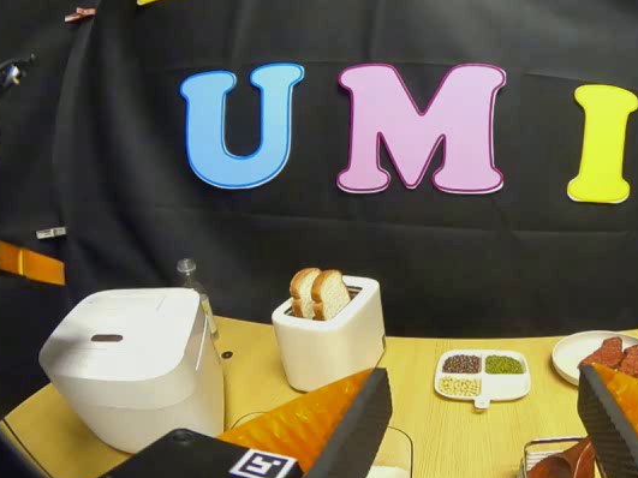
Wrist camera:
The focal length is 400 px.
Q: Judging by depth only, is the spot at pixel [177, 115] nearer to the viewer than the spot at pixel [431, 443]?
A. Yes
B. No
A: B.
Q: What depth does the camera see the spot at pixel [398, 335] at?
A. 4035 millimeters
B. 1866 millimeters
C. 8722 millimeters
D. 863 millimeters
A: D.
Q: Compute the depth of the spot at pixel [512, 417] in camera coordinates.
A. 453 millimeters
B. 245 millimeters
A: A.
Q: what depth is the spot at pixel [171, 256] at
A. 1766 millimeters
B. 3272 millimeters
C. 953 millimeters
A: C.
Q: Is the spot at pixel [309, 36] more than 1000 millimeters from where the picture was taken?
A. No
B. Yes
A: A.
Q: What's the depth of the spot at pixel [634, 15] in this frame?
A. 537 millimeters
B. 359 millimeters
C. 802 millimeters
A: A.
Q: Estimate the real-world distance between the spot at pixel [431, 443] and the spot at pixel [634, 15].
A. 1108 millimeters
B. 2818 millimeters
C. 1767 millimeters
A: A.
